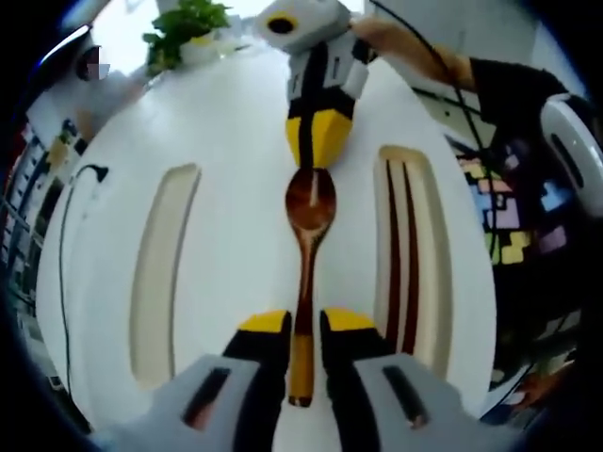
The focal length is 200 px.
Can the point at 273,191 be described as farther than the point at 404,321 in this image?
Yes

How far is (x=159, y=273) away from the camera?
0.136 metres

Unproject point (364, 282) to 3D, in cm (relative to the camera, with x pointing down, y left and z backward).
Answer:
(4.1, -3.9, -12.8)

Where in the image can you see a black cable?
[101,173]

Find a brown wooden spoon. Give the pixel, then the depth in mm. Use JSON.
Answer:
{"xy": [311, 202], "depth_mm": 147}

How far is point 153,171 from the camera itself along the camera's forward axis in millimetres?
202

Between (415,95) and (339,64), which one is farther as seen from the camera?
(415,95)

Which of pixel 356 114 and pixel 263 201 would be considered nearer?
pixel 263 201

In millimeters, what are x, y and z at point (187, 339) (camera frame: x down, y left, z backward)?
(89, 92, -111)

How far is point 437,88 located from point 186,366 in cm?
272.1

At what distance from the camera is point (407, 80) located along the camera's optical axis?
157.7 cm

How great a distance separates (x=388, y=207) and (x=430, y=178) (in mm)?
52

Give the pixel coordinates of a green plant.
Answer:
[184, 28]

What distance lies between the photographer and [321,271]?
0.438 feet

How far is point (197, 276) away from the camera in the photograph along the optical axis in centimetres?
13.5

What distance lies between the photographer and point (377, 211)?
15.3 centimetres

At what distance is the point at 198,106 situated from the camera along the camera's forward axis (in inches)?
10.92

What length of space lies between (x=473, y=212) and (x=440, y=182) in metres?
0.048

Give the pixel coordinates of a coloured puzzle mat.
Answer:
[509,207]

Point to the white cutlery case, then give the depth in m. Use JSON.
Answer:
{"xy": [236, 188], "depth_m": 0.173}

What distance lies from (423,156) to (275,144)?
0.151m

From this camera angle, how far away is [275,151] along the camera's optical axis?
193mm
